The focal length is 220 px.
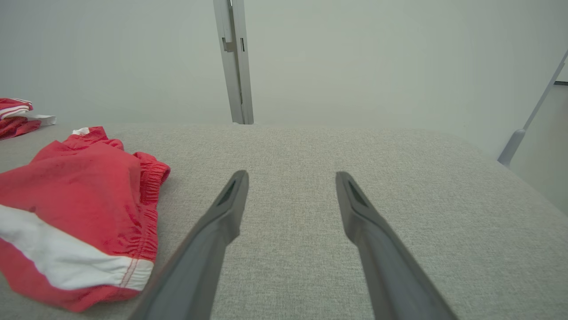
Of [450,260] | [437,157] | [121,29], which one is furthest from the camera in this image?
[121,29]

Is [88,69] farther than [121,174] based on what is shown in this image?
Yes

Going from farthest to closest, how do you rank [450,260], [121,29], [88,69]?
1. [88,69]
2. [121,29]
3. [450,260]

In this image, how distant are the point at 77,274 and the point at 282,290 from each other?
15.0 centimetres

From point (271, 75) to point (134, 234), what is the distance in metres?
0.60

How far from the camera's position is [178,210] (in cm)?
24.0

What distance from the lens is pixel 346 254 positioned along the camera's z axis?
0.657ft

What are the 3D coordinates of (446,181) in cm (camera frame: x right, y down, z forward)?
(21.7, 2.9, 28.9)

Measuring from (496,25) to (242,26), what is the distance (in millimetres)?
693

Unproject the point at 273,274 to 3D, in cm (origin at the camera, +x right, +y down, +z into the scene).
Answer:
(-0.9, 9.8, 18.6)

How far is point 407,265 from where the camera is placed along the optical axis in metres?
0.06

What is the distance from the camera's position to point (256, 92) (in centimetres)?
70.0

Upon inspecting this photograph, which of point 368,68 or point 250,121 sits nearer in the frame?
point 368,68

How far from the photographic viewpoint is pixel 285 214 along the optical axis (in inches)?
9.33

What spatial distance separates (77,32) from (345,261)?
929 millimetres

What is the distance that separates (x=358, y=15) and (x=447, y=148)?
424 mm

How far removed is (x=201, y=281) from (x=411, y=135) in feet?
1.48

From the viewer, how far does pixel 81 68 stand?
67.9cm

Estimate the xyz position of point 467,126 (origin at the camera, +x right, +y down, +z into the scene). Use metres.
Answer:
(0.619, -0.112, 0.723)

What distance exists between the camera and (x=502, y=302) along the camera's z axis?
16.5 centimetres

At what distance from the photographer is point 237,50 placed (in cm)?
63.7

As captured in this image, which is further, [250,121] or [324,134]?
[250,121]

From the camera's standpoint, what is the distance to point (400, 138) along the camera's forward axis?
0.40 metres
